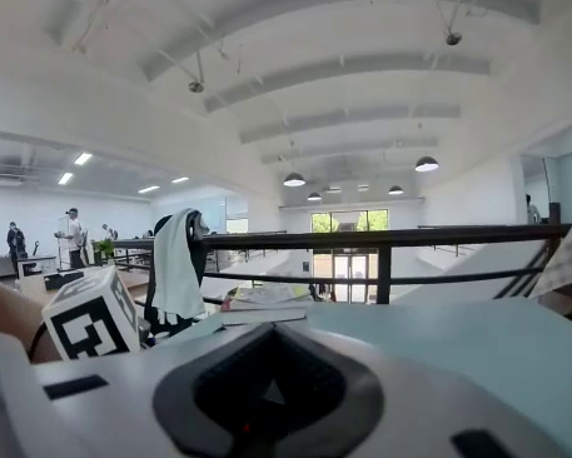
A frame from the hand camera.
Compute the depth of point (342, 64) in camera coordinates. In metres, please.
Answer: about 2.61 meters
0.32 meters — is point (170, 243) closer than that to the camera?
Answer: nope
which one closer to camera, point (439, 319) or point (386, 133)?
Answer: point (439, 319)
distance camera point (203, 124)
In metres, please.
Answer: about 3.65 meters
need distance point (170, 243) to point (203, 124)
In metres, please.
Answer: about 3.90 meters
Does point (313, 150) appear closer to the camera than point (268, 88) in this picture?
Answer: nope
